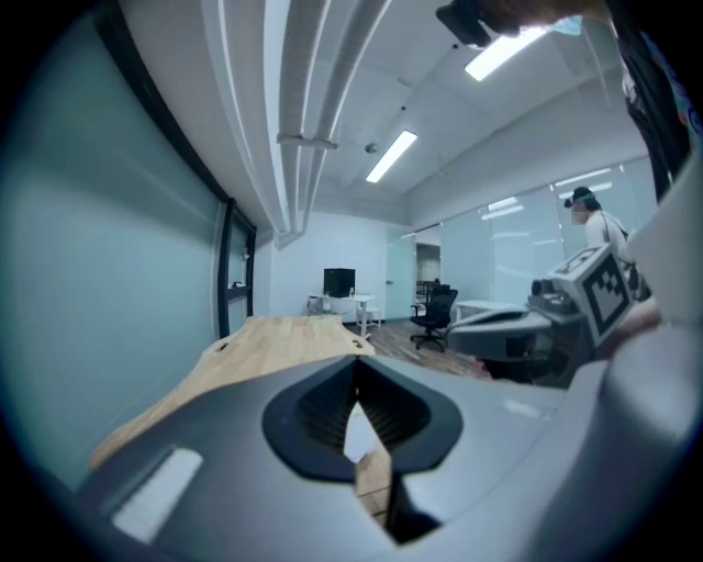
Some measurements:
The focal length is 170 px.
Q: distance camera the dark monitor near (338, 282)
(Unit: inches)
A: Roughly 105.5in.
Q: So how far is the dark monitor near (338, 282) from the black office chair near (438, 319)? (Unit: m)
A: ~1.777m
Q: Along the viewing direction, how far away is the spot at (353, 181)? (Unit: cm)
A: Roughly 382.6cm.
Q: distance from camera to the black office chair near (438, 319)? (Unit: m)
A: Somewhere near 2.524m.
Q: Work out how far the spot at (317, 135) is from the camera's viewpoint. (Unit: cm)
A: The camera is 89.4cm from the spot at (317, 135).
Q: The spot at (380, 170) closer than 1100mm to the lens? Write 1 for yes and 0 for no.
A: 0
